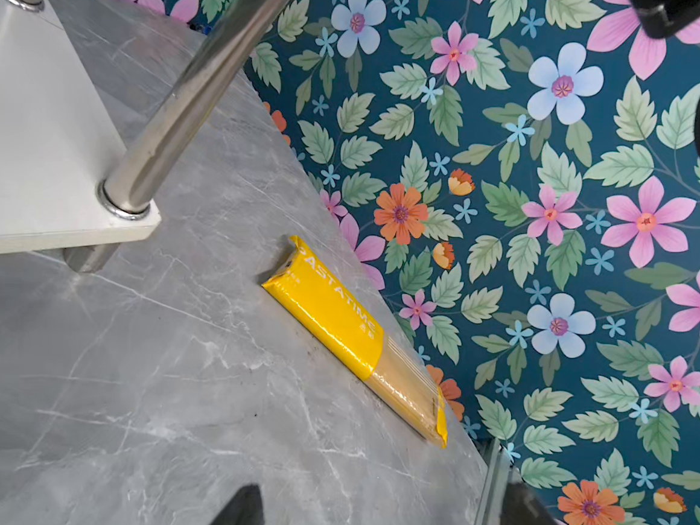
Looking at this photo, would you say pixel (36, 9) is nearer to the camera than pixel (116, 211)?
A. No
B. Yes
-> A
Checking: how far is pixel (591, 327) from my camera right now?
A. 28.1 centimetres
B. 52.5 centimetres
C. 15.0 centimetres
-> B
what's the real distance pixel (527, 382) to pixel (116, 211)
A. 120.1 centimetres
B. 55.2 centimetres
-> B
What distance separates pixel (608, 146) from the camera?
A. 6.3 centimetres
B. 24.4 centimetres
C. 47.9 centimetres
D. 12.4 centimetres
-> C
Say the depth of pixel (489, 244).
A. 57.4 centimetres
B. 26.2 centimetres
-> A
